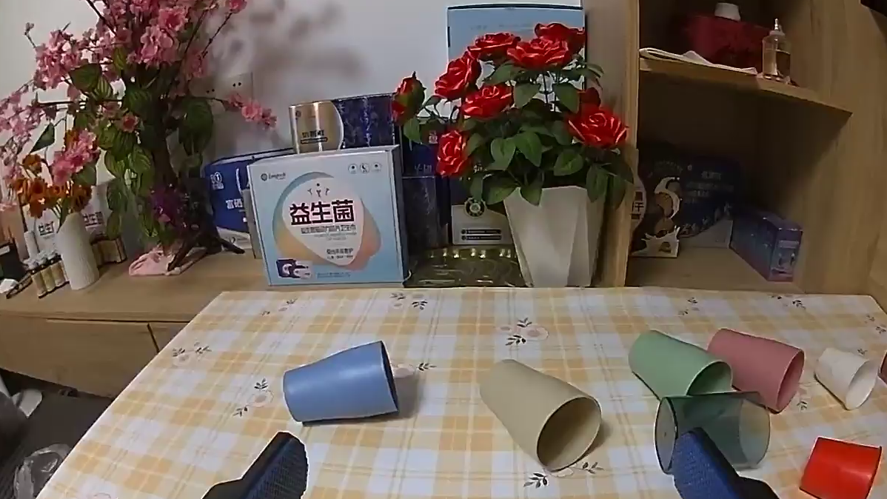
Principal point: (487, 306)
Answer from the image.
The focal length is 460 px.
Query: x, y, z in meters of the boxed product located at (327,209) relative to the camera (x right, y down, z forward)?
Result: (-0.276, -0.160, 0.744)
